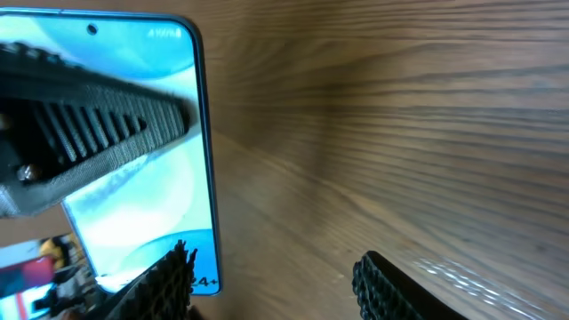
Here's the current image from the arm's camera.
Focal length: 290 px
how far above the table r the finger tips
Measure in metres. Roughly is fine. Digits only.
0.15

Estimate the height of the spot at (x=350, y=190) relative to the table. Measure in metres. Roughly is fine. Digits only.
0.00

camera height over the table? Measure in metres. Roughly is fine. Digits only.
0.20

